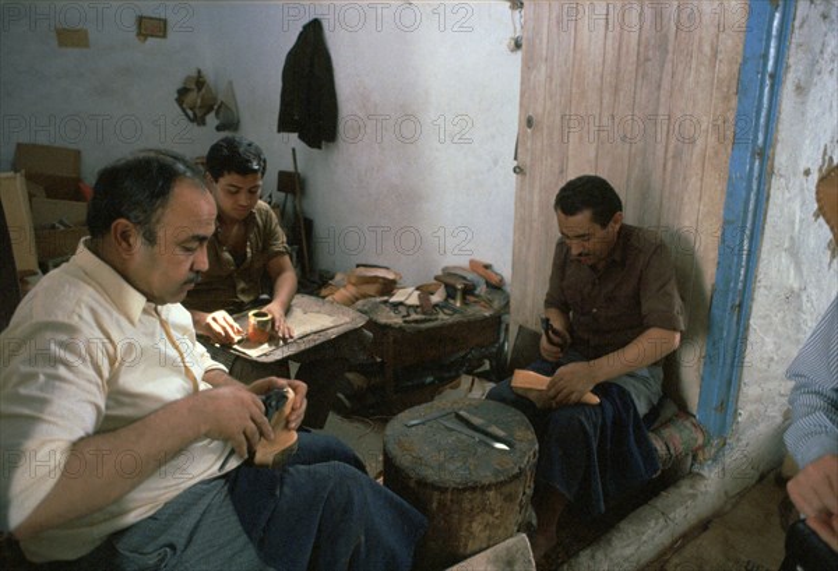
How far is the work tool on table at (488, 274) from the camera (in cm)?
465.0
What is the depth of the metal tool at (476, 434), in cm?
227.6
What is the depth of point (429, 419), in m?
2.385
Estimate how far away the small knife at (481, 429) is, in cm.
231.4
